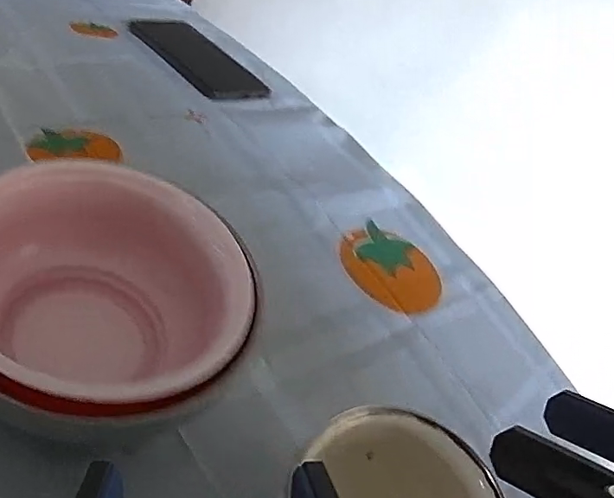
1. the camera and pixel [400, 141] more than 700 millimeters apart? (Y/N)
Y
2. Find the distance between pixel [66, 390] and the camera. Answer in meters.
0.133 meters
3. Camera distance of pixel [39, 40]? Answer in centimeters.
42.1 centimeters
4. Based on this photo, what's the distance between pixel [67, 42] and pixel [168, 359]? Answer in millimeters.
370 millimeters
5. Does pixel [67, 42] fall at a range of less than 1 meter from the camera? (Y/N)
Y
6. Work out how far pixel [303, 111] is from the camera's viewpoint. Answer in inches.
19.6 inches
